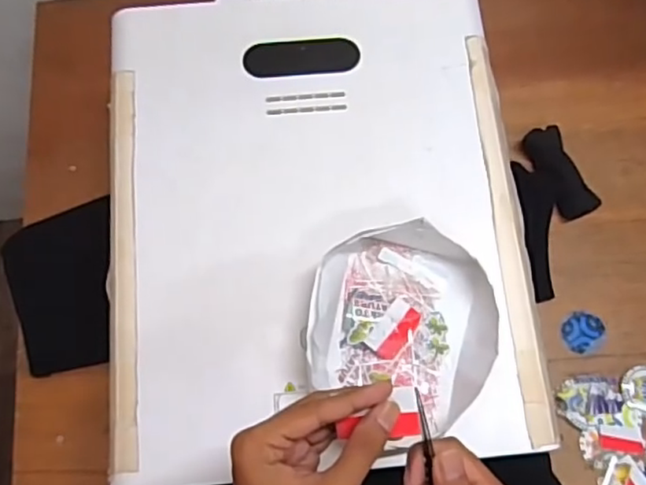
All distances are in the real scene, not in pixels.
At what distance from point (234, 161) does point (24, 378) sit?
1.172 ft

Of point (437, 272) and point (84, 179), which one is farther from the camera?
point (84, 179)

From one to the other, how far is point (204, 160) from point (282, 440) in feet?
1.176

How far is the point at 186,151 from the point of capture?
0.649 m

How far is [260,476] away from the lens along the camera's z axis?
0.355 meters

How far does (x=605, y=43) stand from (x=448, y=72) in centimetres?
38.4

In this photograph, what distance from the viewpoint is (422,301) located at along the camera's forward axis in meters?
0.582

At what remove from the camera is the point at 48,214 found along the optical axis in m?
0.796

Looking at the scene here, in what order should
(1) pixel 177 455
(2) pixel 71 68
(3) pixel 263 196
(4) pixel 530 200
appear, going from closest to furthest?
1. (1) pixel 177 455
2. (3) pixel 263 196
3. (4) pixel 530 200
4. (2) pixel 71 68

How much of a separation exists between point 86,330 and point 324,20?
460 millimetres

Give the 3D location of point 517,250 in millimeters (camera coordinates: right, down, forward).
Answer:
(190, 9, 607)

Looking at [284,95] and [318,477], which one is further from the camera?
[284,95]

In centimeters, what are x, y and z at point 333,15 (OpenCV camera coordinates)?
(1.2, -24.7, 70.3)

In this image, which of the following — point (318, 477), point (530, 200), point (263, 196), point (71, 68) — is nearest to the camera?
point (318, 477)

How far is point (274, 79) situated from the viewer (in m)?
0.677

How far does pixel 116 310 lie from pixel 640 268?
0.624m

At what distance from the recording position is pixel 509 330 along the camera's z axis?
57.9 centimetres

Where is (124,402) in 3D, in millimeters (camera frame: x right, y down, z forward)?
(-179, 146, 565)

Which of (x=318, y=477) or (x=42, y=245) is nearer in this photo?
(x=318, y=477)

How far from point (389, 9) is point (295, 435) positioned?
50.4cm

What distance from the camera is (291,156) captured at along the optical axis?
2.144 feet

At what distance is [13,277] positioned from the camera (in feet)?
2.500

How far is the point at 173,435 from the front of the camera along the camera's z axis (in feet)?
1.808
